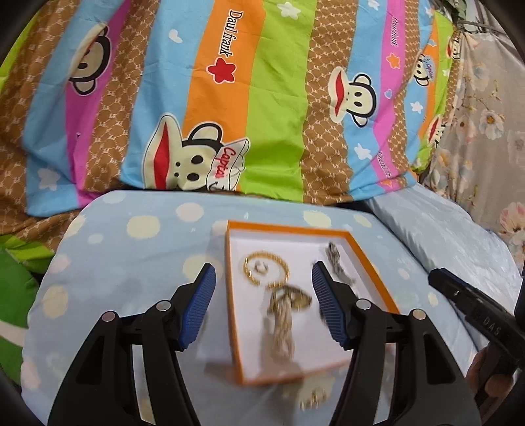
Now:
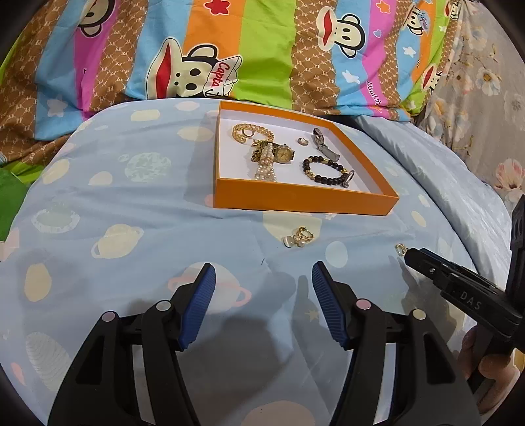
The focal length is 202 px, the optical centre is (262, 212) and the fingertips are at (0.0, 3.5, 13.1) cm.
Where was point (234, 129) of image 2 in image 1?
[246, 263]
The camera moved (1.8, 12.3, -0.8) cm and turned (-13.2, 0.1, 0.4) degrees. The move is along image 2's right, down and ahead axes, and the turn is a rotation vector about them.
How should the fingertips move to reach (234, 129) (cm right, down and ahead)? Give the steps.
Match in image 1: (246, 263)
Lens distortion: too large to triangulate
Depth: about 26.0 cm
Right of the camera: about -3.9 cm
Down from the camera: about -11.5 cm
Offset = (right, down, depth) - fingertips = (-3.9, -11.5, 26.0) - (0.0, 3.5, 13.1) = (-3.9, -15.0, 12.9) cm
Between the fingers? no
